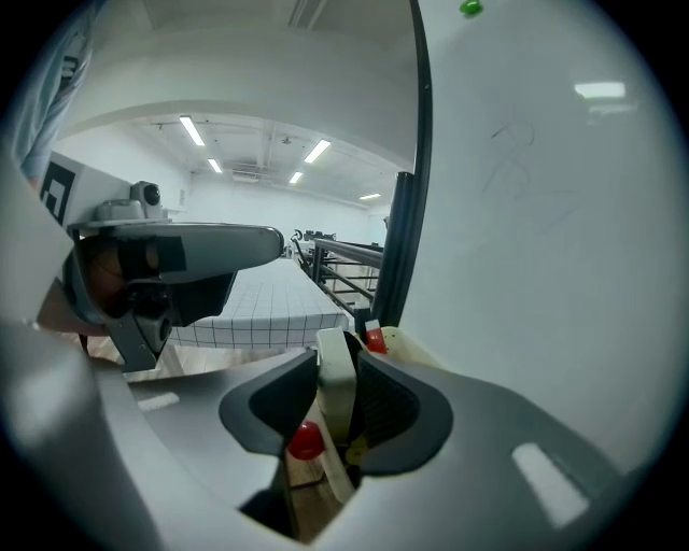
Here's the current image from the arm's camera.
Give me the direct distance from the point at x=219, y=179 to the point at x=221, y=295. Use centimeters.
approximately 688.1 centimeters

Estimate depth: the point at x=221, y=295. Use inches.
approximately 4.3 inches

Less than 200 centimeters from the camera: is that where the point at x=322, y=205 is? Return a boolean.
false

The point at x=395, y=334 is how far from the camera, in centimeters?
approximately 16.8 centimeters

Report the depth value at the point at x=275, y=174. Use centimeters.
approximately 462.1 centimeters

